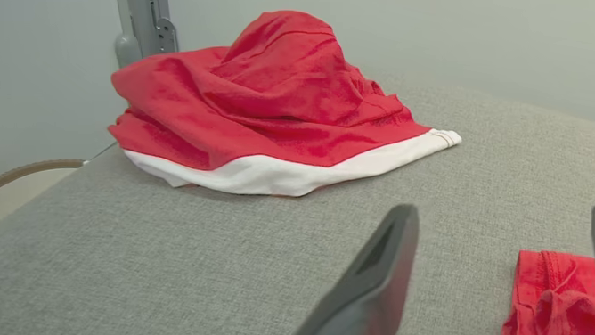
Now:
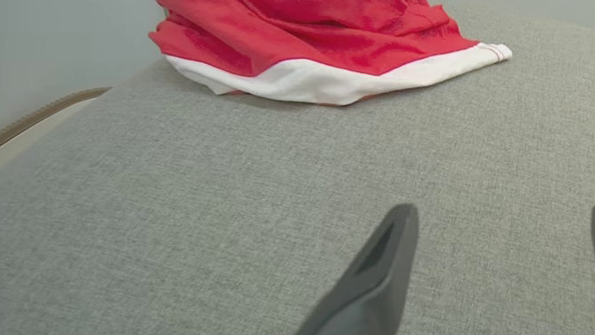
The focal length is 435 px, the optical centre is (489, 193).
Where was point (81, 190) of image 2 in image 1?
[32, 289]
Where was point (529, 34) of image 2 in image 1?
[479, 117]
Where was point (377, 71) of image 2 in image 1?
[331, 162]
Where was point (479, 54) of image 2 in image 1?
[430, 141]
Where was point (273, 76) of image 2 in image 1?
[230, 171]
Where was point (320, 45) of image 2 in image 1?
[277, 138]
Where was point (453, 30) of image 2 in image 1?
[407, 117]
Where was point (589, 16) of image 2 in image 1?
[540, 89]
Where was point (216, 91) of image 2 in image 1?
[173, 184]
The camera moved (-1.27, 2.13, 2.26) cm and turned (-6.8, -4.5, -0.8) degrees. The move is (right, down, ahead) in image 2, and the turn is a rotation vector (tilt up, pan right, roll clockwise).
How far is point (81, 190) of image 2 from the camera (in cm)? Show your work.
In image 1: (32, 289)
Lens distortion: too large to triangulate
Estimated depth ≈ 20.6 cm
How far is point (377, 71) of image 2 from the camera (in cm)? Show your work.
In image 1: (331, 162)
Lens distortion: small
Without the rotation = (331, 162) rotated by (6.8, 4.5, 0.8) degrees = (367, 109)
Shift in y = 109 - 71 = 38 px
Pixels from centre = 109 - 193 = -84 px
Depth = (focal length · move down - pixels from centre · move ahead) / shift = (435 · 2.13 - (-84) · 2.26) / 38 = (926.55 - (-189.84)) / 38 = 1116.39 / 38 = 29.4 cm
